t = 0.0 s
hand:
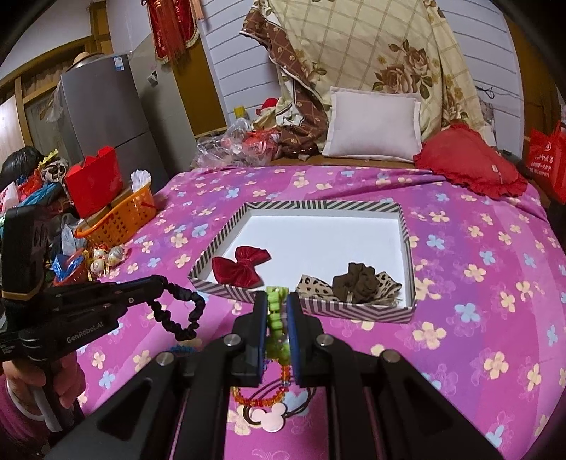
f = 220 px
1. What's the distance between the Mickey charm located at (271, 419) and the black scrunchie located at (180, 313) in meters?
0.221 metres
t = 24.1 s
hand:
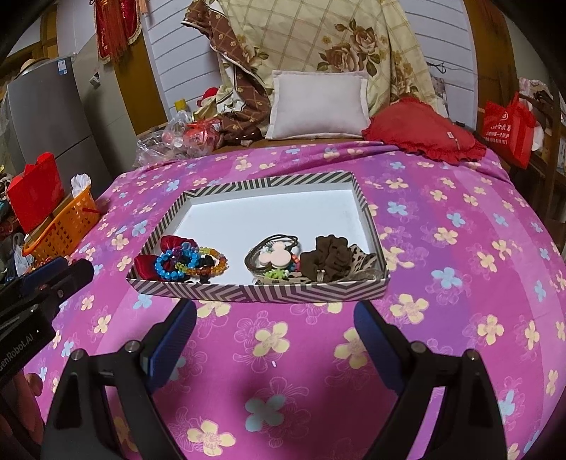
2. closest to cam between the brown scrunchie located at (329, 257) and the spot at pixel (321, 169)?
the brown scrunchie located at (329, 257)
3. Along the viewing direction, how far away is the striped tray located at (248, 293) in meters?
0.219 metres
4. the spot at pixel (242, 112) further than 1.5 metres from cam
no
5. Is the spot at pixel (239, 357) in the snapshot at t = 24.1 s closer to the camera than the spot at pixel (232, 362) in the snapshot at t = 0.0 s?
no
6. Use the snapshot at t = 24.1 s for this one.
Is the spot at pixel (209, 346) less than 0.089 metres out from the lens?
no
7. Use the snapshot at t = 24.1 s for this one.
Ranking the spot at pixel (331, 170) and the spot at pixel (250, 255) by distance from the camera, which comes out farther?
the spot at pixel (331, 170)
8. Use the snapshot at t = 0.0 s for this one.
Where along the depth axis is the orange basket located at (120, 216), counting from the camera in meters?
0.559 metres
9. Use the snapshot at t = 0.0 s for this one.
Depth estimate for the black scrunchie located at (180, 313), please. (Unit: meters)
0.316 metres
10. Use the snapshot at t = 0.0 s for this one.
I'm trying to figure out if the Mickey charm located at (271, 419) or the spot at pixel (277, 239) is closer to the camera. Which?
the Mickey charm located at (271, 419)
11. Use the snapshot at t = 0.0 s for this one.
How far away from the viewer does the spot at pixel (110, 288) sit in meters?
0.156 metres
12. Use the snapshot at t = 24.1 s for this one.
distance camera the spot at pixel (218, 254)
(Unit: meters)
0.295 metres
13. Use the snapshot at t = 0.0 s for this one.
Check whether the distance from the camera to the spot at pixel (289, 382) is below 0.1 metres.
no
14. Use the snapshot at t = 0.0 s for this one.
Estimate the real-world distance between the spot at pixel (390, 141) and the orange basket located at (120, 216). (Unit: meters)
0.972 metres
